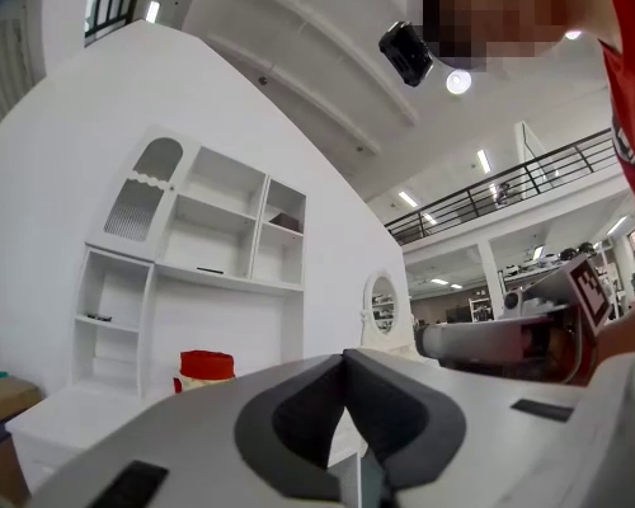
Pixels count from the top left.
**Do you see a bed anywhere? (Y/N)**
N

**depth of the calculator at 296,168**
This image doesn't seem to have a calculator in it.

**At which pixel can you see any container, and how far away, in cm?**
206,368, 46 cm

